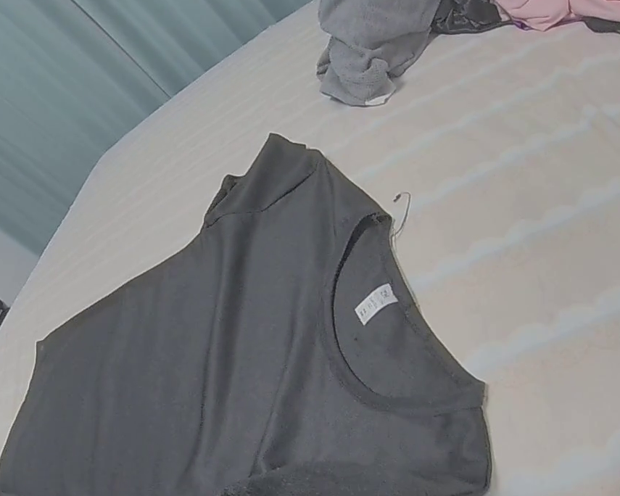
Of pixel 168,60 and pixel 358,299, which one is farther from the camera? Answer in JSON.
Answer:
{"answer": "pixel 168,60"}
Can you tell how much farther the camera is from pixel 477,175 than from pixel 327,437 in centimeters? Roughly is fine. Answer in JSON.
Answer:
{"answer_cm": 10}
Need depth of pixel 429,446 from the camera. (in centimeters) Roughly is fine. Answer in JSON.
Answer:
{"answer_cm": 19}
I'd like the distance from the camera to pixel 46,62. (in centimeters) Roughly is fine. Answer in JSON.
Answer:
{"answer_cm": 145}
At what distance from the camera does pixel 434,132 appear in centimeters? Roughly is fine. Answer in JSON.
Answer:
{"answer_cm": 39}
